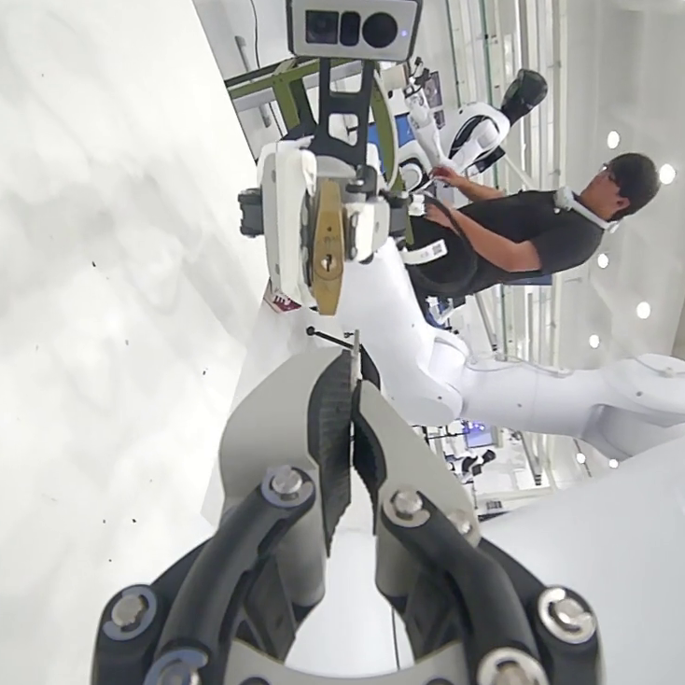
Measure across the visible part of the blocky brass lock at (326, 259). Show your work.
Actual span ~ 5.3 cm
Opposite edges: (326, 180), (326, 314)
Span in the image = 314 - 180 = 134 px
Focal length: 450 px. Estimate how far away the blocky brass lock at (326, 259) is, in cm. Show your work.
Distance = focal length * actual span / span in the image = 450 * 5.3 / 134 = 17.8 cm
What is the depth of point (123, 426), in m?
0.30
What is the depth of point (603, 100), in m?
4.86
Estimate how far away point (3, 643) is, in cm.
19.2
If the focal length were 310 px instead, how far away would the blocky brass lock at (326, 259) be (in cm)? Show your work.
Distance = focal length * actual span / span in the image = 310 * 5.3 / 134 = 12.3 cm
